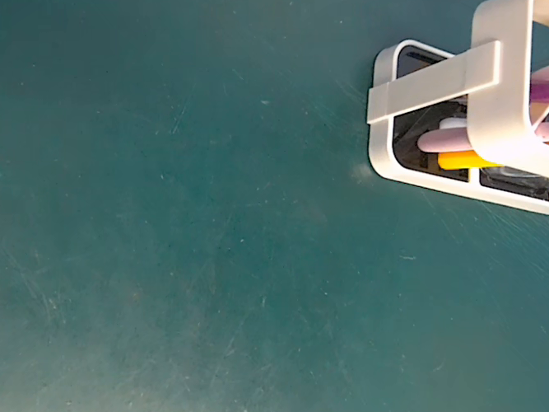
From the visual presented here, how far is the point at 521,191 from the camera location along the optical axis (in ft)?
1.25

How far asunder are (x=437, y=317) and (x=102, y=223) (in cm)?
22.0

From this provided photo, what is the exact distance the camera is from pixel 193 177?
29.2cm

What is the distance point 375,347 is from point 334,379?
0.03 m

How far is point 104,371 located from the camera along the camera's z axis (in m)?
0.27

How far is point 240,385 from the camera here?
0.30 meters

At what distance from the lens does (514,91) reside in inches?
9.98

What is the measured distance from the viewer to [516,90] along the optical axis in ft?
0.83

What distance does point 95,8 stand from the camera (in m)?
0.27

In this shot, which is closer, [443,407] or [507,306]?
[443,407]

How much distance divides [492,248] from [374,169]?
109 mm

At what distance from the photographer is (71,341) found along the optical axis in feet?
0.85

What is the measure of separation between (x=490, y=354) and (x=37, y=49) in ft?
1.08

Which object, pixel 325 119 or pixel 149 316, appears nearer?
pixel 149 316

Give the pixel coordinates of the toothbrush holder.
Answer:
(434,80)

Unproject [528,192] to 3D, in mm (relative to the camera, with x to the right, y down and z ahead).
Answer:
(170, -9, 387)

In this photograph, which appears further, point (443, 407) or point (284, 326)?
point (443, 407)

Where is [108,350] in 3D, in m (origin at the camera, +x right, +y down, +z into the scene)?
(-0.082, 0.065, 0.269)
